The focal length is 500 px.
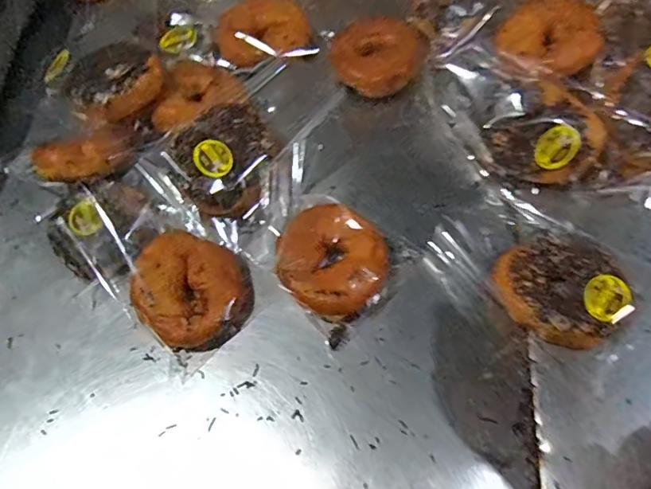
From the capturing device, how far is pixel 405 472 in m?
0.384

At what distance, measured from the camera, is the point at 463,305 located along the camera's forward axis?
1.449 ft

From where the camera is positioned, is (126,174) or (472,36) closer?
(126,174)

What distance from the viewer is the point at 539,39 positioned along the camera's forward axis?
1.638ft

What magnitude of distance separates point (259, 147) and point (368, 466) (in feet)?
0.924

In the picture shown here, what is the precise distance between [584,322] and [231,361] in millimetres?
290

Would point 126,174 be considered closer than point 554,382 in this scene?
No

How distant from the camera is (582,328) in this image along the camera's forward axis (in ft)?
1.308

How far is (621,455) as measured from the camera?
1.265ft

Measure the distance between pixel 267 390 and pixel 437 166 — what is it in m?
0.274

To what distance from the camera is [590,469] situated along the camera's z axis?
38.3 cm

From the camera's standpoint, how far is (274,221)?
0.447 m

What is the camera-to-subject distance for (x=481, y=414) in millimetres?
403

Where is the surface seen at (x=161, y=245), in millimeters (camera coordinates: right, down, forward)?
(-143, 1, 441)

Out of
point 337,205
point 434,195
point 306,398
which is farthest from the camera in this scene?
point 434,195

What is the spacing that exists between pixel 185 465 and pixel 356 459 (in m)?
0.134

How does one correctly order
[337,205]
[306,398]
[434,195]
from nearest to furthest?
[306,398], [337,205], [434,195]

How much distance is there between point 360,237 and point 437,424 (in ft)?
0.539

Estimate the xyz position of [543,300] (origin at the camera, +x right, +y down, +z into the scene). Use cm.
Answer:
(17.7, 4.6, 40.9)

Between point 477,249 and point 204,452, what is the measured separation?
0.291 metres

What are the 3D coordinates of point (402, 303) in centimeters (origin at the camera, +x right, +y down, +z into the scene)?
(6.8, 5.1, 44.3)

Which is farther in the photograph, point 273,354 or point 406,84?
point 406,84

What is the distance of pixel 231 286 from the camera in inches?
17.41
